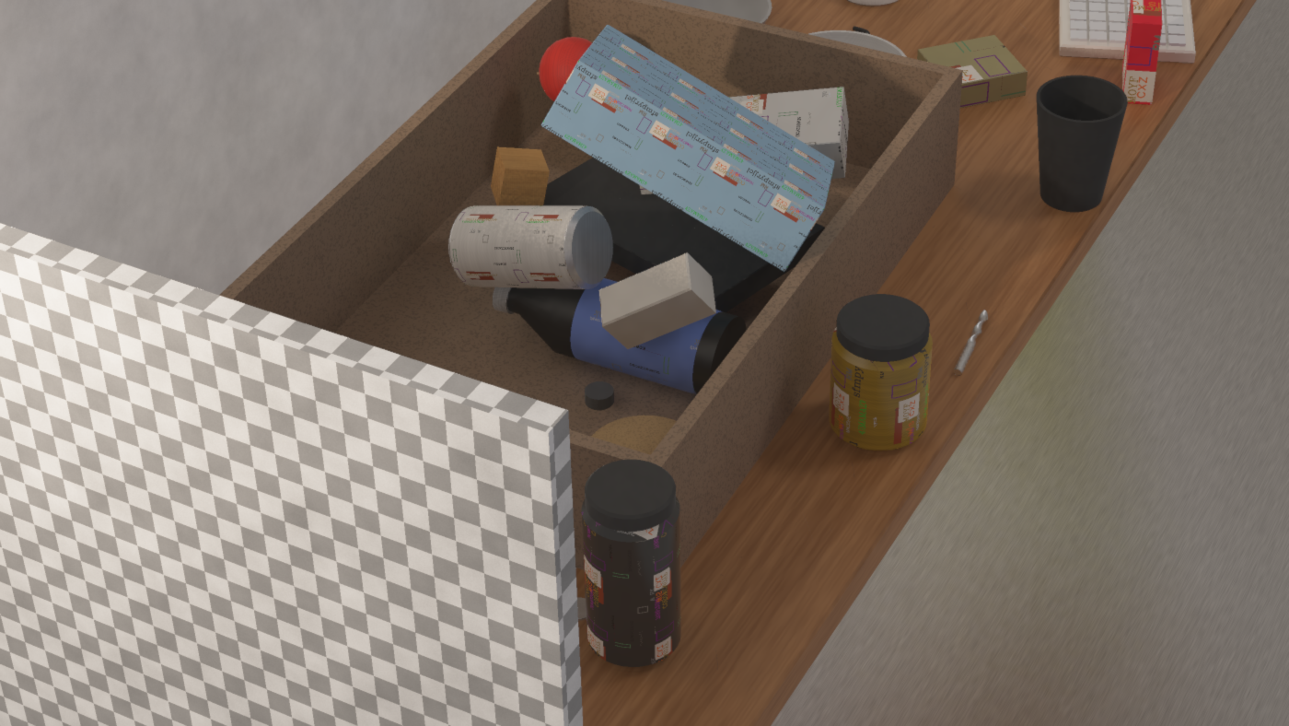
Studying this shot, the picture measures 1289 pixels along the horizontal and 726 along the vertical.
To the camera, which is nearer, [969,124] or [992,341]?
[992,341]

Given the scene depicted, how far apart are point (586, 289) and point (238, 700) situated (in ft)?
1.901

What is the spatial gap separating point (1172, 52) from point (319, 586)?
1.274m

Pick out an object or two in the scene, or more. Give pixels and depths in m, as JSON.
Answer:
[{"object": "cube", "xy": [519, 177], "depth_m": 2.019}, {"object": "box", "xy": [692, 146], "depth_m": 1.836}]

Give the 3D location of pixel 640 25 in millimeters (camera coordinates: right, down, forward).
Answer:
(-4, -313, 2210)

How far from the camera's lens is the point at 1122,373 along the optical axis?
3148mm

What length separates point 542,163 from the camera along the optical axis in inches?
80.02

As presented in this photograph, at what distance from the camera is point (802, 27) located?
7.852 ft

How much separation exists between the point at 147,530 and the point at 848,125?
883 millimetres

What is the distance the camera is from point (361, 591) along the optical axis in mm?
1325

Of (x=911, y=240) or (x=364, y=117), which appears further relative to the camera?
(x=364, y=117)

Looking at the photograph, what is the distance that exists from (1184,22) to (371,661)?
1318 mm

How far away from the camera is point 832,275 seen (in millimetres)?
1910

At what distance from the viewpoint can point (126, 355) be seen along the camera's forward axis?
4.292 ft

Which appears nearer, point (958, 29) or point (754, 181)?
point (754, 181)

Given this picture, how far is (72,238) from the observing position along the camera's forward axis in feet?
6.903

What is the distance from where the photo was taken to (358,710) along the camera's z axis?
4.566ft

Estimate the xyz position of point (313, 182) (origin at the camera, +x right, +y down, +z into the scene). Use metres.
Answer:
(-0.338, -0.184, 2.435)
